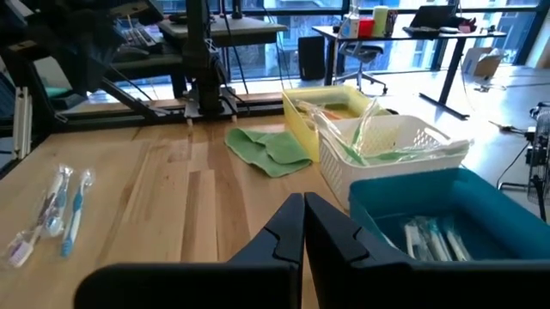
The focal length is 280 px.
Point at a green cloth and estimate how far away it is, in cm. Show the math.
Pixel: (270, 150)
Opposite edges: (235, 152), (308, 156)
Size in pixels = sqrt((308 - 235)**2 + (156 - 152)**2) = 73 px
True size ~ 14.5 cm
Distance from the camera = focal length * true size / size in pixels = 280 * 14.5 / 73 = 55.6 cm
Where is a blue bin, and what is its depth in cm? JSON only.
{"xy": [504, 234], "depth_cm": 34.2}
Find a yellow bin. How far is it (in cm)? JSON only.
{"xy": [331, 94], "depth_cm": 74.1}
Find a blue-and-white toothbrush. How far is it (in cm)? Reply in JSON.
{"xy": [87, 179], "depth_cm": 45.9}
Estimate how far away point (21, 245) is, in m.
0.343
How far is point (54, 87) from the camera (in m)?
3.035
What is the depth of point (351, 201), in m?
0.353
